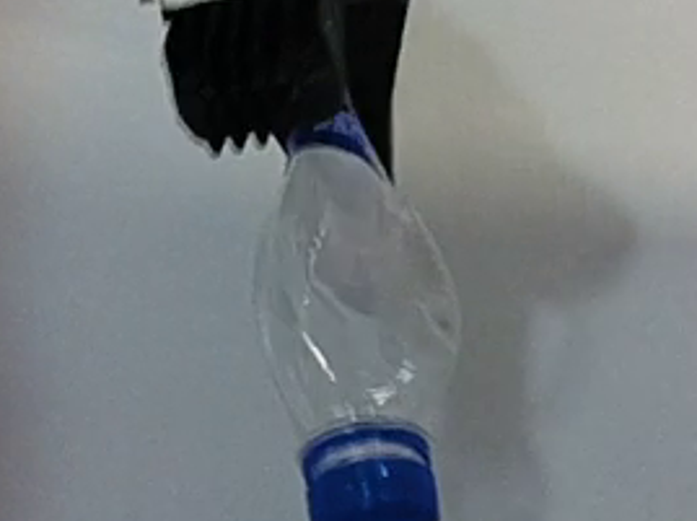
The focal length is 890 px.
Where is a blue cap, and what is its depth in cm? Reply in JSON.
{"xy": [371, 488], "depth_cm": 18.5}
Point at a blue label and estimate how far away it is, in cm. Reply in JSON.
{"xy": [353, 143], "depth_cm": 23.8}
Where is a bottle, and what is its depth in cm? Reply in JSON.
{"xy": [353, 294], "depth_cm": 21.1}
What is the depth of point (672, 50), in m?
0.666
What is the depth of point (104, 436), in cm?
37.7
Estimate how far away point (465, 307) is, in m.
0.487
